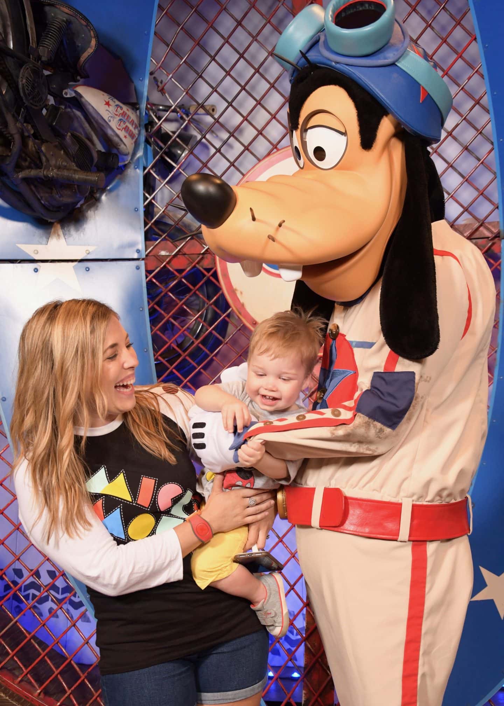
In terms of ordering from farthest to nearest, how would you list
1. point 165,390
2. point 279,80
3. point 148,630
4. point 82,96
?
1. point 279,80
2. point 82,96
3. point 165,390
4. point 148,630

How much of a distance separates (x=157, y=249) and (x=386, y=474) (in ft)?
3.79

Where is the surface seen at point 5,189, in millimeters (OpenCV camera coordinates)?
(-678, -448, 1733)

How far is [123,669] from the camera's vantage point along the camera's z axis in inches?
45.1

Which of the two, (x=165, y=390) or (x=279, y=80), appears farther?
(x=279, y=80)

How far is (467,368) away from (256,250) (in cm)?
42

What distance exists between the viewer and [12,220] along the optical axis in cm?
187

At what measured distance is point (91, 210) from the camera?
1902mm

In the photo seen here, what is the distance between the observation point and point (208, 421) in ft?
3.88

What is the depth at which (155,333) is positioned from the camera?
2.16 m

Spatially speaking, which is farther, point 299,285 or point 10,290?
point 10,290

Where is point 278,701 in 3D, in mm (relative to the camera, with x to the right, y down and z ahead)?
(100, 1303, 2355)

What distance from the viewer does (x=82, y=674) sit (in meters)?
2.12

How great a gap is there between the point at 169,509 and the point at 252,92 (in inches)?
56.1

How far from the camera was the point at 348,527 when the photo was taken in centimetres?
106

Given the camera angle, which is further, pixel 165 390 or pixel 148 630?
pixel 165 390

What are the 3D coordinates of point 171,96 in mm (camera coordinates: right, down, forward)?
(-266, -847, 2080)

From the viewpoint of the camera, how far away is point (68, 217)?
190 cm

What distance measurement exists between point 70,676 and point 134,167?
5.79 ft

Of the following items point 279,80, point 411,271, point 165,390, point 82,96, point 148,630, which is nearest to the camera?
point 411,271

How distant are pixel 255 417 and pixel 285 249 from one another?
39cm

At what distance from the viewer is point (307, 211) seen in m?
0.92

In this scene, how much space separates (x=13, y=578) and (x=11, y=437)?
1.64 meters
